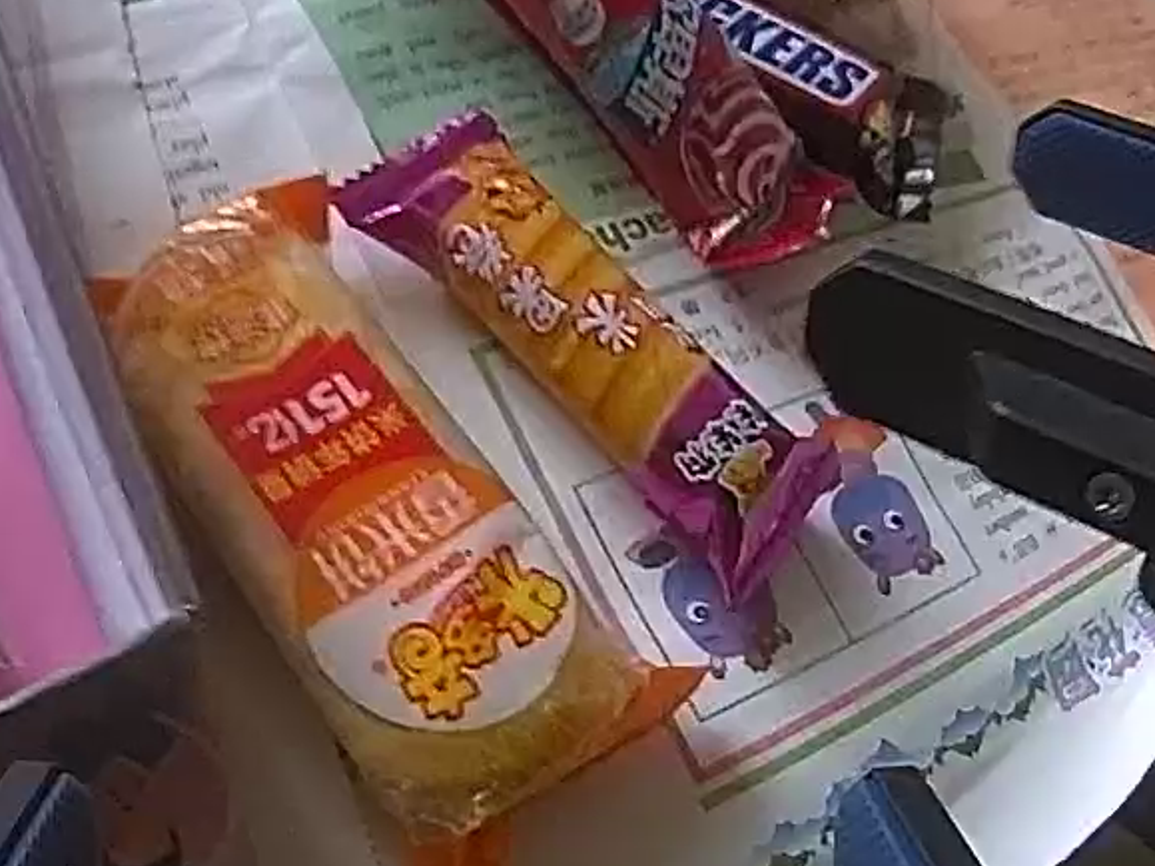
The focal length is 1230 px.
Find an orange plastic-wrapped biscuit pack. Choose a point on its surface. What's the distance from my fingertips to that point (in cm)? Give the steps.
Where the fingertips would meet: at (478, 780), depth ~ 13.1 cm
Orange plastic-wrapped biscuit pack: at (378, 531), depth ~ 15.8 cm
Ahead = object depth - fingertip depth = 15.8 - 13.1 = 2.7 cm
Right of the fingertips ~ -1.3 cm
Down from the fingertips ~ -2.5 cm
Straight-line distance = sqrt(ahead**2 + right**2 + down**2) = sqrt(2.7**2 + (-1.3)**2 + (-2.5)**2) = 3.9 cm
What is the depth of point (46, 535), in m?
0.161
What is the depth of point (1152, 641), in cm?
20.5
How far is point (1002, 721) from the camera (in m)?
0.192
